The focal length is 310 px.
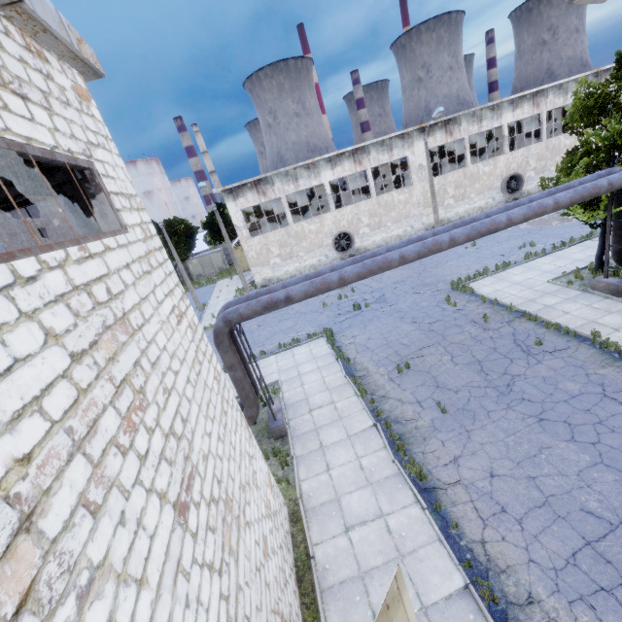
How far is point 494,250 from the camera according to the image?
2305 cm

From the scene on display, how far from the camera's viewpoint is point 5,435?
1927mm

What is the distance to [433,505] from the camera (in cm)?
786

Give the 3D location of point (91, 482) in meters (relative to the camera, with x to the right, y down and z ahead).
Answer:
(-1.73, 1.35, 2.46)

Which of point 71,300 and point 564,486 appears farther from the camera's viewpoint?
point 564,486

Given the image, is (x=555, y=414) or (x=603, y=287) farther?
(x=603, y=287)

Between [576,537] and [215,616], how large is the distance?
7.52 m

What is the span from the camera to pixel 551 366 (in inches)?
438

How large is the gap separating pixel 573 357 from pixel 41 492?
573 inches

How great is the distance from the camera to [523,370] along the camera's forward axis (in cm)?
1135

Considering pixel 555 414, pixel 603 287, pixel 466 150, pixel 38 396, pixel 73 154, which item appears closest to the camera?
pixel 38 396

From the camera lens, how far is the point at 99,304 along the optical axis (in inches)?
134

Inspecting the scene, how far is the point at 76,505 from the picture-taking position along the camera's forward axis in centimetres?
224

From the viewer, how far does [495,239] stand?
2512cm

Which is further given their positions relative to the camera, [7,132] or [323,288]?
[323,288]

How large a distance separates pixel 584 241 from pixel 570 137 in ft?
61.5

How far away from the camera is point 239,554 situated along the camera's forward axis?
186 inches

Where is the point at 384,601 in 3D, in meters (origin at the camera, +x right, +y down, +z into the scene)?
(0.75, 2.98, 3.20)

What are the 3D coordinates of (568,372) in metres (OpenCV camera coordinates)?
(8.82, 2.12, 10.67)

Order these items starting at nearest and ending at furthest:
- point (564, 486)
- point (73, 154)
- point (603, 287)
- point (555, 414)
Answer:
point (73, 154), point (564, 486), point (555, 414), point (603, 287)

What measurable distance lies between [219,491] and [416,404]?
8453mm

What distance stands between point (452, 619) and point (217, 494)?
214 inches

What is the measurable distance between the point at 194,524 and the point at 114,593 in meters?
1.54
